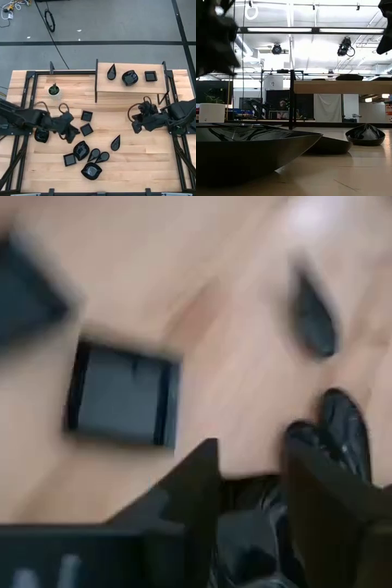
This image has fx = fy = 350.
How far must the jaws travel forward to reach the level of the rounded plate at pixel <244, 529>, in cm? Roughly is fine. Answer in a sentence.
Counting only the direction the gripper points, the rounded plate at pixel <244, 529> is ahead of the jaw tips by 8 centimetres.
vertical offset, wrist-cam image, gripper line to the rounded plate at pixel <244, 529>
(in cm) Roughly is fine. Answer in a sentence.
On the wrist cam picture, the rounded plate at pixel <244, 529> is away from where the fingers aim, vertically, by 10 centimetres down.
